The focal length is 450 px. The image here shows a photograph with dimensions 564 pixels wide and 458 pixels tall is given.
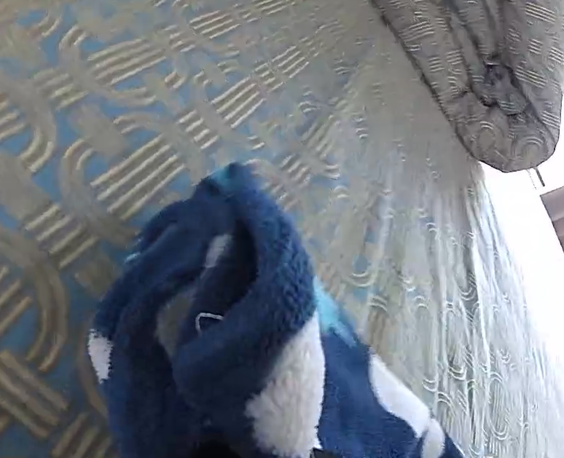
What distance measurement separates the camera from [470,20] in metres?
0.708

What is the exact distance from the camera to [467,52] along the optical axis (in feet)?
2.415

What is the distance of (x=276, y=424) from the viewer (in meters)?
0.084

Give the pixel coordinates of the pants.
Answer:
(242,339)

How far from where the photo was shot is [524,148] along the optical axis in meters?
0.759

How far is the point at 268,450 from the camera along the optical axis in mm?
84

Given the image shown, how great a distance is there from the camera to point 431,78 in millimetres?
757

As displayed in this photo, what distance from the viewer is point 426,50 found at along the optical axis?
2.447 ft

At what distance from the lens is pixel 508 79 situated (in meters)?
0.717

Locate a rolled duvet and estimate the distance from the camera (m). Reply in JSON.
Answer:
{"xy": [475, 12], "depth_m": 0.697}
